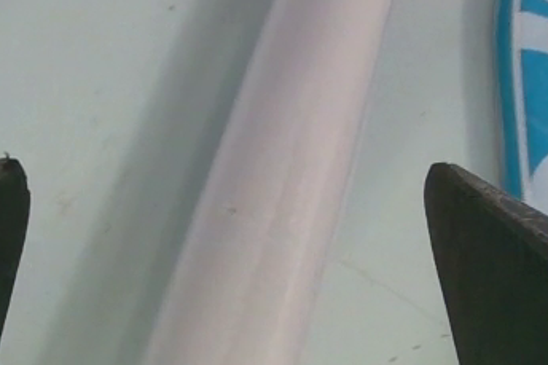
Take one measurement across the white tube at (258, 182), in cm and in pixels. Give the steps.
Physical size: about 6.0 cm
Edge pixels: (212, 167), (339, 211)
Size in the image = sqrt((339 - 212)^2 + (211 - 167)^2) = 134 px
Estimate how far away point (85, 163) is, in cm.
33.8
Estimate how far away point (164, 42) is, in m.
0.380
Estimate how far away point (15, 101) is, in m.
0.341
